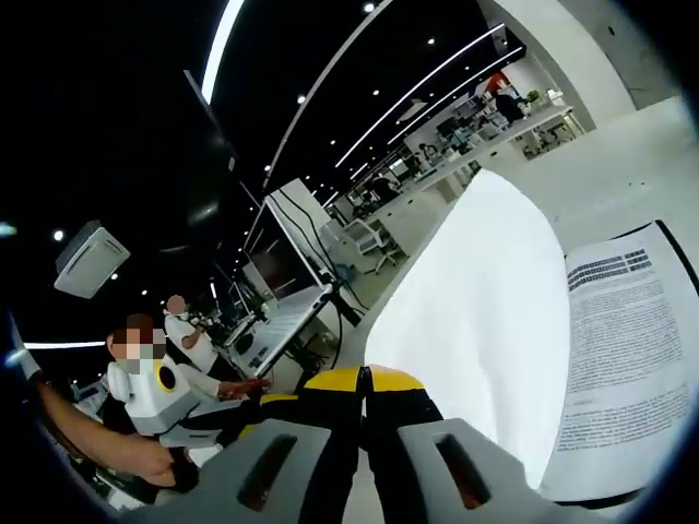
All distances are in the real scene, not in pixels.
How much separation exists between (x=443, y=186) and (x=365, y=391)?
314.9cm

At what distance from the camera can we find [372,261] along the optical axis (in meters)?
3.52

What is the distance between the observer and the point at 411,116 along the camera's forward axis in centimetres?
520.6

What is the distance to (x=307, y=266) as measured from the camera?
491 mm

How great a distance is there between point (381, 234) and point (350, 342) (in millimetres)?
2846

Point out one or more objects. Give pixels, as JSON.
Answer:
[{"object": "sheet", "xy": [481, 296]}, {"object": "printed page", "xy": [623, 349]}]

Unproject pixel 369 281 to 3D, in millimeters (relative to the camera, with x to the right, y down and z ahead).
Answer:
(164, 213, 3525)

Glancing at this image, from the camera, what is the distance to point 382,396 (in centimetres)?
8.1

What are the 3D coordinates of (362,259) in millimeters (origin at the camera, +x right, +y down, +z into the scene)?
(48, -124, 3613)

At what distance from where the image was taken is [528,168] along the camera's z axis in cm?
62.5

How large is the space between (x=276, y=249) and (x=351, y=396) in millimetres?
517

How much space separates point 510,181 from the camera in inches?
25.91

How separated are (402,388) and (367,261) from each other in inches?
137.83

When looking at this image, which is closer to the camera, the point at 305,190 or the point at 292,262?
the point at 292,262

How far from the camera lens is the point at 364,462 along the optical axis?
0.659 feet

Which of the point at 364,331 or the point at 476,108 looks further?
the point at 476,108

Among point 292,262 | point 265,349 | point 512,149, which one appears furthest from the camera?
point 512,149

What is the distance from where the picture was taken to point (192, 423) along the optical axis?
137mm
